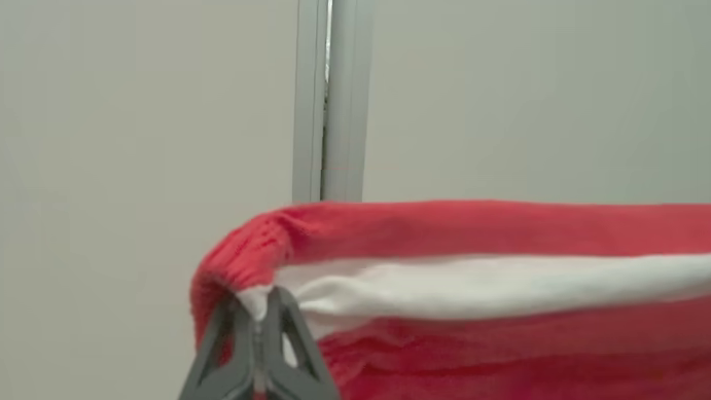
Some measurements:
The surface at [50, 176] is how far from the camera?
0.380 meters
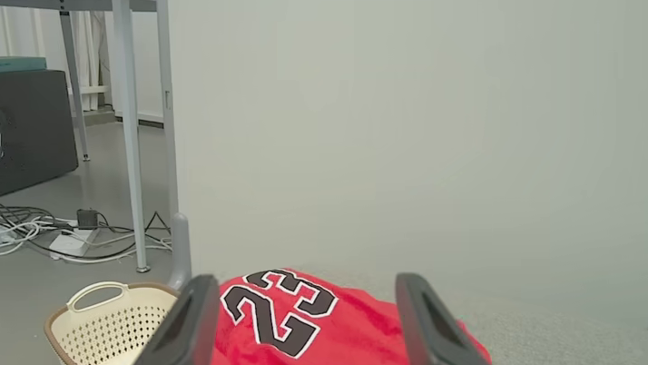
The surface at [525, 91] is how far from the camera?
0.716 meters
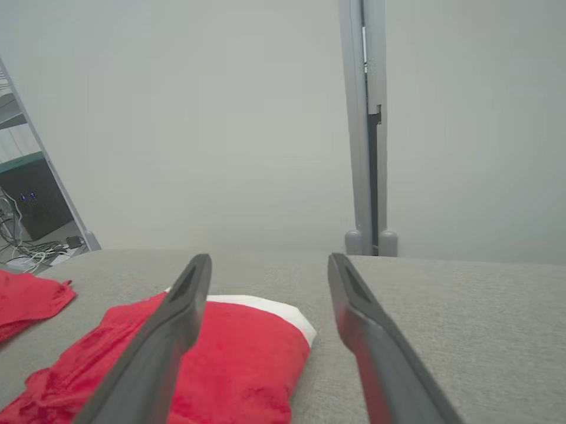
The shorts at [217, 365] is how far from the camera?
0.181 meters
